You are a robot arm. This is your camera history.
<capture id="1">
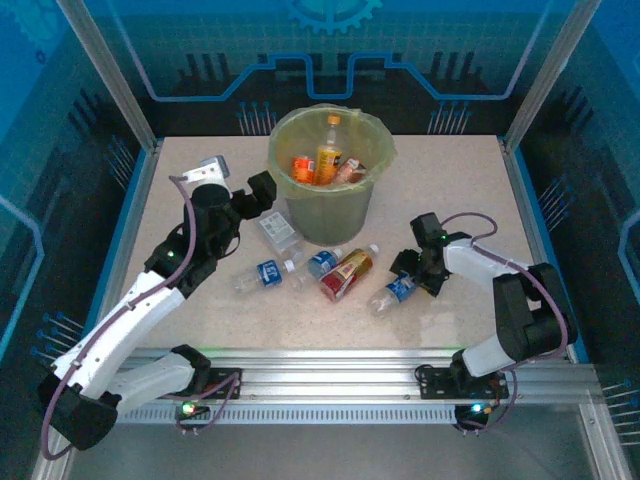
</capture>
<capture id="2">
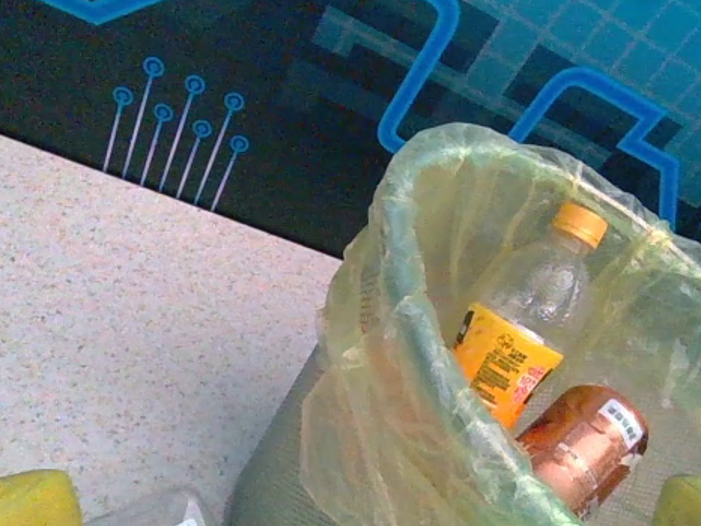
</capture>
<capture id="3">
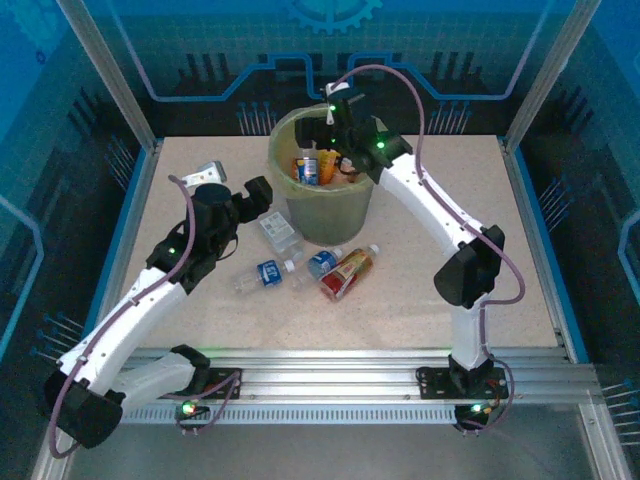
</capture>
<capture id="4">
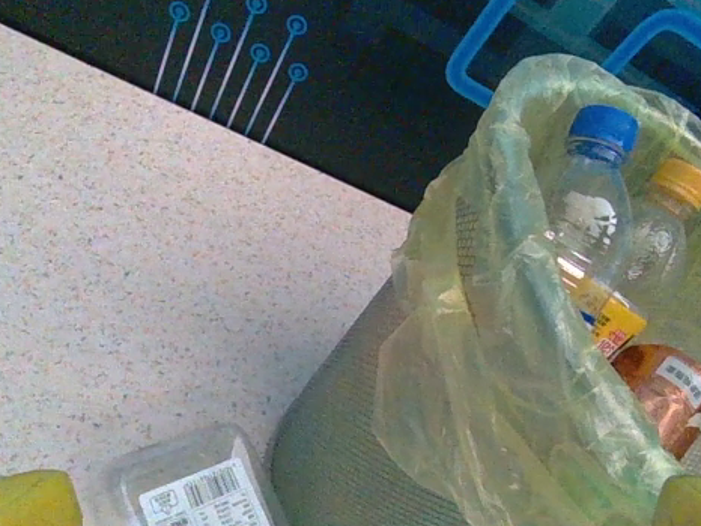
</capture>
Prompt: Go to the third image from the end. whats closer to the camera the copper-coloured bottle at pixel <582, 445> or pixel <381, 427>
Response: The nearer one is pixel <381, 427>.

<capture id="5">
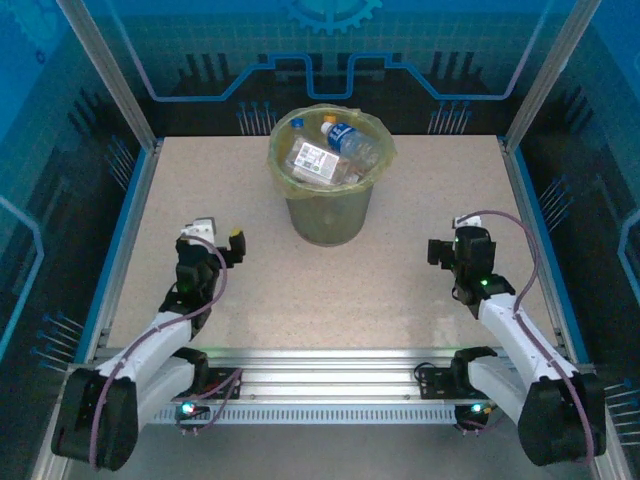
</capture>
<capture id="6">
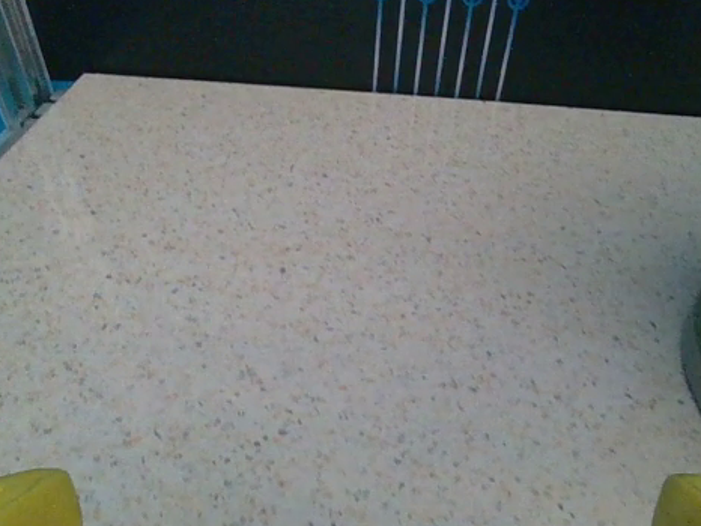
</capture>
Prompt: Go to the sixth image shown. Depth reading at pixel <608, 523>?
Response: 23.3 cm, roughly.

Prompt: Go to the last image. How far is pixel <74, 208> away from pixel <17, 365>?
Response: Somewhere around 13.1 cm.

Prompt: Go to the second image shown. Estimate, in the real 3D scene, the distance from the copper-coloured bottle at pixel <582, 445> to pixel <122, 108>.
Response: Close to 47.2 cm.

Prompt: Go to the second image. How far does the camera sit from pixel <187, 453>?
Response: 42.2 cm from the camera.

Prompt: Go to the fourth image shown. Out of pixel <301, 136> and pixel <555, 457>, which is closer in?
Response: Pixel <555, 457> is in front.

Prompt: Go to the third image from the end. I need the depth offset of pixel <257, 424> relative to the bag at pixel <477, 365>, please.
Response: Looks like 22.7 cm.

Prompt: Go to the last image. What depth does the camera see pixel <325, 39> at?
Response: Roughly 50.8 cm from the viewpoint.

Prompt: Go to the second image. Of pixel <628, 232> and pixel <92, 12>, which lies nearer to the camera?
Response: Pixel <628, 232> is in front.

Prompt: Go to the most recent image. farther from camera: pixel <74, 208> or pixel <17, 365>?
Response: Pixel <74, 208> is more distant.

